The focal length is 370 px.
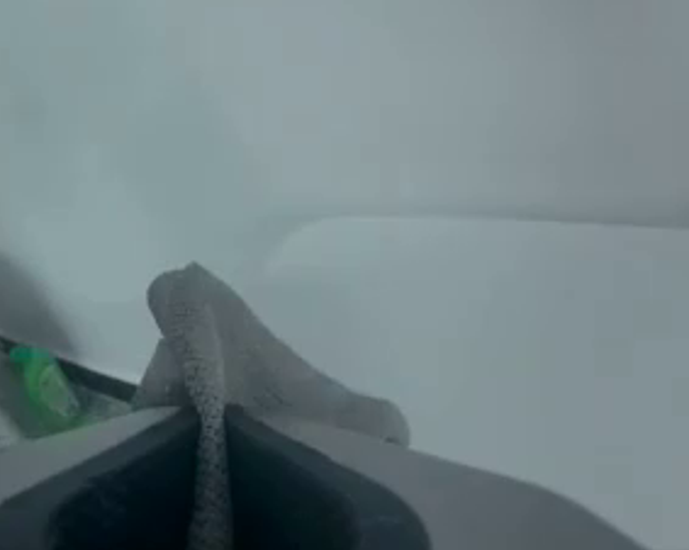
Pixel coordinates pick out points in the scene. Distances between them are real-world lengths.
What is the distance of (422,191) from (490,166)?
0.06 meters

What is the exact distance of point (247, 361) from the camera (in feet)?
0.39

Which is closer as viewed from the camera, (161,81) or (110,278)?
(161,81)

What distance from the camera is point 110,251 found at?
0.45m

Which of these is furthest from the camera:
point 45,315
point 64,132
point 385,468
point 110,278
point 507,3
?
point 45,315

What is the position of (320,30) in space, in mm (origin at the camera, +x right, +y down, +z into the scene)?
(-8, -191, 258)

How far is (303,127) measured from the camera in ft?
1.02

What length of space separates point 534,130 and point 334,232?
0.652ft

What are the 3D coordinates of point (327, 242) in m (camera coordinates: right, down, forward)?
(-0.017, -0.033, 0.383)

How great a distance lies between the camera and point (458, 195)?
332 millimetres

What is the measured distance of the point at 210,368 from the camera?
10.5 centimetres

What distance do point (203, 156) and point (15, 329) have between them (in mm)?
806

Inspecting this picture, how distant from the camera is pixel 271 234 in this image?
1.271ft

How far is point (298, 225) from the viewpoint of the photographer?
37.6 cm

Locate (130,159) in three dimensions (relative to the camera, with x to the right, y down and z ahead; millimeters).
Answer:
(-237, -131, 353)

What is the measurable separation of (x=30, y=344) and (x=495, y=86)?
1050 mm

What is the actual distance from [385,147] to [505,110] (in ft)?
0.33

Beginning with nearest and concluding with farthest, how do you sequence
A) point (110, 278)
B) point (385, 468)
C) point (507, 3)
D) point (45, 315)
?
1. point (385, 468)
2. point (507, 3)
3. point (110, 278)
4. point (45, 315)

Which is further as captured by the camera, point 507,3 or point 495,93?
point 495,93

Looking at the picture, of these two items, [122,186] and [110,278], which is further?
[110,278]

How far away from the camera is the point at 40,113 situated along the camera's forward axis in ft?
1.07

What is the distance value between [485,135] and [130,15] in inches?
13.33

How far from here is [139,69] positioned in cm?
28.7
